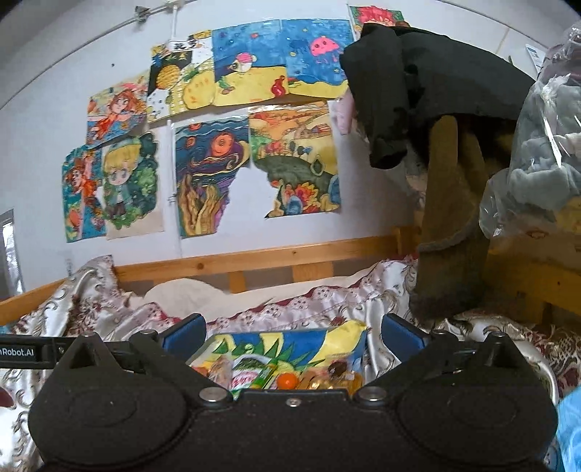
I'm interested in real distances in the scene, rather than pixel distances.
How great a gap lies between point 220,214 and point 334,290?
16.76 inches

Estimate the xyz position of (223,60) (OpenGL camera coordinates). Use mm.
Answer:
(-241, 659, -746)

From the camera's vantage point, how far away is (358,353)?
442 millimetres

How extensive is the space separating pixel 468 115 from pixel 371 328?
1.428ft

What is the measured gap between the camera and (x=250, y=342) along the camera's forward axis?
0.591 m

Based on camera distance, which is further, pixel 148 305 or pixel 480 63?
pixel 148 305

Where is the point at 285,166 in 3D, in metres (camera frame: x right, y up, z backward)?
(-0.026, 0.262, -0.813)

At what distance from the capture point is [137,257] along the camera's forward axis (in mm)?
840

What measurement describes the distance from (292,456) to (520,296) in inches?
18.77

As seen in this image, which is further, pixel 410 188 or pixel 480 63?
pixel 410 188

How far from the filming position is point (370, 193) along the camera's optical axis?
82.3 cm

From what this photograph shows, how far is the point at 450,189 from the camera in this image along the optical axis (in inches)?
14.58

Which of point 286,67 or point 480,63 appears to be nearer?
point 480,63

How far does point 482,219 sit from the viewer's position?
0.273 m

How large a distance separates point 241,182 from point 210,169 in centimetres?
11.3

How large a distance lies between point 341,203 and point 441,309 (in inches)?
19.86

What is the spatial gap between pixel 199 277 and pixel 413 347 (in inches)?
30.41

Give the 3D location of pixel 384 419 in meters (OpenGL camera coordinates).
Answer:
(0.019, -0.036, -0.047)

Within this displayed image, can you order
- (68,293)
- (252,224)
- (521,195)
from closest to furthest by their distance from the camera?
1. (521,195)
2. (68,293)
3. (252,224)

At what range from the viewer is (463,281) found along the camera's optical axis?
1.257 ft

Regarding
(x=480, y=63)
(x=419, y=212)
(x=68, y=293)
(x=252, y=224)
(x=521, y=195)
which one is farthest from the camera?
(x=252, y=224)

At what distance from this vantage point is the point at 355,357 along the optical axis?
44.1cm

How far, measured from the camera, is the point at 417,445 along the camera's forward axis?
38 millimetres
